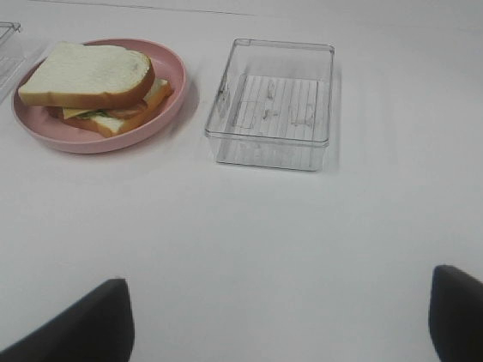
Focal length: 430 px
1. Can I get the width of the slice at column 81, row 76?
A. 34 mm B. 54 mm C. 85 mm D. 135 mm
D. 135 mm
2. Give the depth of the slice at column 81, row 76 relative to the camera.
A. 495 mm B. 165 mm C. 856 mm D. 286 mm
A. 495 mm
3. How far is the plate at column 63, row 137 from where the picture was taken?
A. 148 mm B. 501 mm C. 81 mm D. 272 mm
B. 501 mm
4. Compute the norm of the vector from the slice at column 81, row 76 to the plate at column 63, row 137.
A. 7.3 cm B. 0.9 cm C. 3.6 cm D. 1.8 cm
A. 7.3 cm
